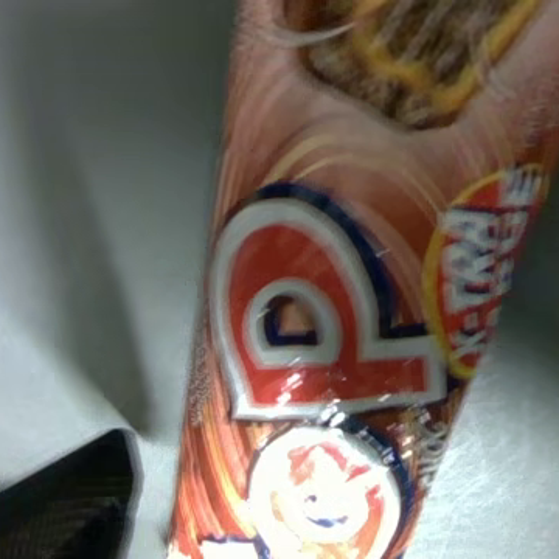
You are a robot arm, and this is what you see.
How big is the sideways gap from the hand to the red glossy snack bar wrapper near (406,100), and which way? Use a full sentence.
In the left-right direction, the red glossy snack bar wrapper near (406,100) is displaced from the claw by 0.6 centimeters to the right.

